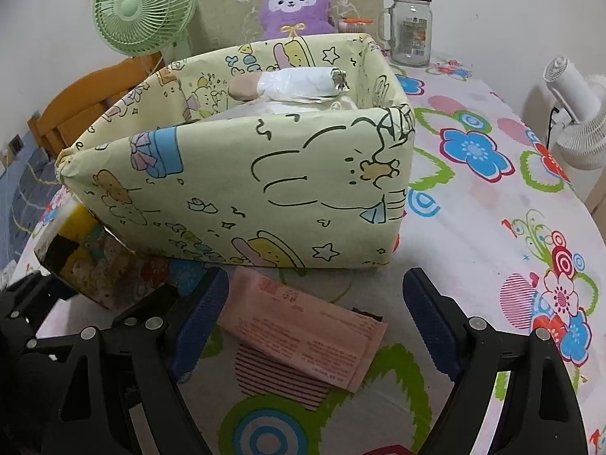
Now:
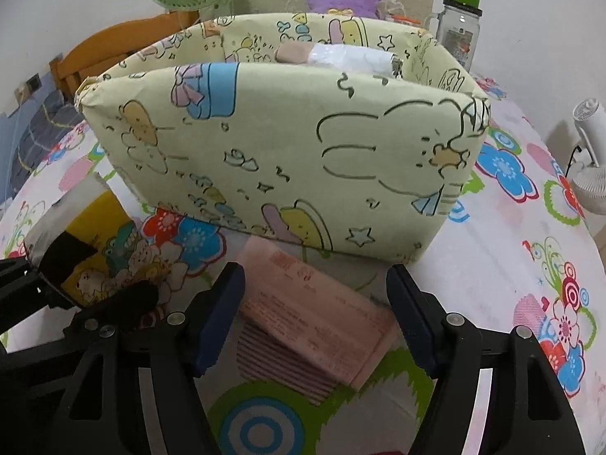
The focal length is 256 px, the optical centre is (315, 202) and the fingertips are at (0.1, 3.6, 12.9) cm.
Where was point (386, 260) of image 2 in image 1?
[357, 269]
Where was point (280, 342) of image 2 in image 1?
[274, 358]
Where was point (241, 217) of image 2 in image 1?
[218, 252]
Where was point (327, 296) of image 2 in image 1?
[312, 312]
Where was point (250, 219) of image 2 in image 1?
[226, 252]
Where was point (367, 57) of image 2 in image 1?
[309, 77]
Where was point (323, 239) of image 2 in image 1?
[293, 259]
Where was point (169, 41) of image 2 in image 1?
[129, 97]
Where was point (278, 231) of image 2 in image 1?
[253, 259]
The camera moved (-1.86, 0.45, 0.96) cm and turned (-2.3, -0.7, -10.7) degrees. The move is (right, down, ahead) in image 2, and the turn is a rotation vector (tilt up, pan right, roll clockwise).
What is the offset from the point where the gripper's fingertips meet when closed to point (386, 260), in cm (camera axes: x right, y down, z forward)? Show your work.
Match in image 1: (357, 269)
Lens distortion: too large to triangulate
Depth by eye ≈ 12.7 cm
Right of the camera ≈ 3.7 cm
Down from the camera ≈ 3.0 cm
From the fingertips = (right, down, depth) - fingertips = (3.7, 3.0, 12.7) - (0.1, 3.6, 12.9) = (3.6, -0.6, -0.2) cm
Would the fingertips close on that exact spot? maybe
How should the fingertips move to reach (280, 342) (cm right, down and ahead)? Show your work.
Match in image 1: (274, 358)
Lens distortion: too large to triangulate
Depth by eye ≈ 10.5 cm
Right of the camera ≈ -1.6 cm
Down from the camera ≈ 6.5 cm
From the fingertips = (right, down, depth) - fingertips = (-1.6, 6.5, 10.5) - (0.1, 3.6, 12.9) = (-1.7, 2.9, -2.4) cm
Would the fingertips close on that exact spot? no
